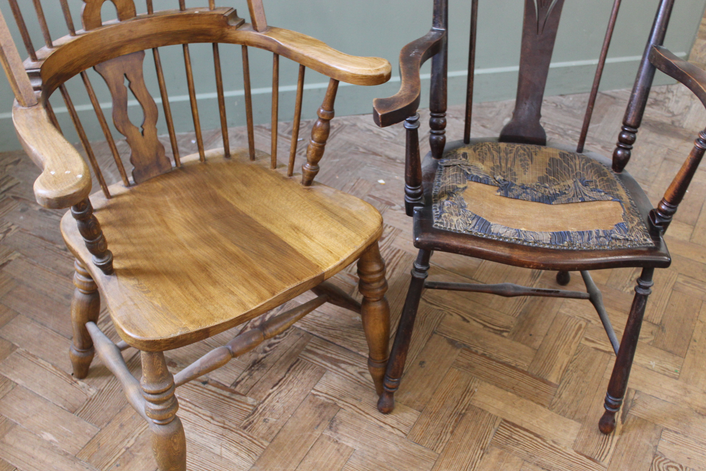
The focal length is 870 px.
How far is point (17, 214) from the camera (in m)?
2.320
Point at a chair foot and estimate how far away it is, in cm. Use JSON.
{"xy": [375, 313], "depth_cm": 172.5}
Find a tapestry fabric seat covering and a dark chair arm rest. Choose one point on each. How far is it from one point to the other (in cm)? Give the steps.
Tapestry fabric seat covering: pixel (534, 199), depth ≈ 167.7 cm
Dark chair arm rest: pixel (409, 80), depth ≈ 153.4 cm
Gap in the image plane ≈ 32.2 cm
Depth gap = 167.7 - 153.4 = 14.3 cm
Total distance = √(gap in the image plane² + depth gap²) = √(32.2² + 14.3²) = 35.2 cm
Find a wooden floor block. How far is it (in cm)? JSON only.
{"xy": [526, 414], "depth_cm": 186.3}
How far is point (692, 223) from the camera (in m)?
2.356
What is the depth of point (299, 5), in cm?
248.8
